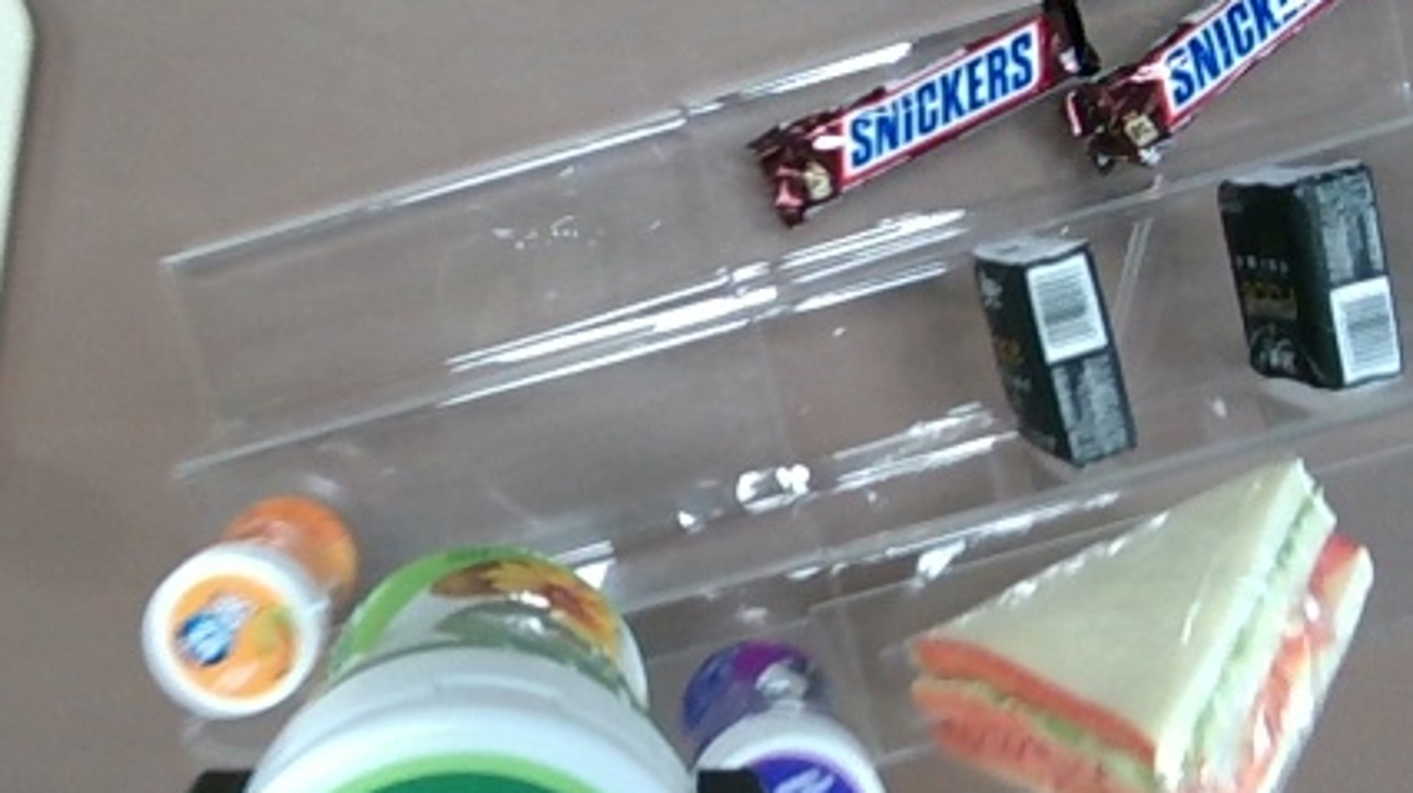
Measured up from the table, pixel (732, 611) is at 0 centimetres.
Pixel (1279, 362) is 11 centimetres above the table.
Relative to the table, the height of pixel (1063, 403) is 14 centimetres.
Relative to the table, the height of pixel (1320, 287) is 14 centimetres.
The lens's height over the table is 57 centimetres.
